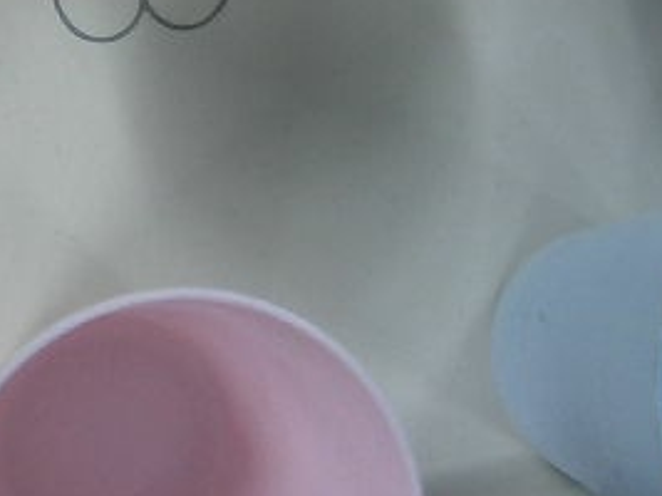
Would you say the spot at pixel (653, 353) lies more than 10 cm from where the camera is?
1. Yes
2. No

1

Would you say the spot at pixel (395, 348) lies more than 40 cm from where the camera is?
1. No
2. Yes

1

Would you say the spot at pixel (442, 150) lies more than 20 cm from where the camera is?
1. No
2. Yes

2

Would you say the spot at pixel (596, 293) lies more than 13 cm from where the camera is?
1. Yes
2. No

1

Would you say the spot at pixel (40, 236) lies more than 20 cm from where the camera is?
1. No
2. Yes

2

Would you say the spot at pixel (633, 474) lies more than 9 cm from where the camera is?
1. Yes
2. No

1

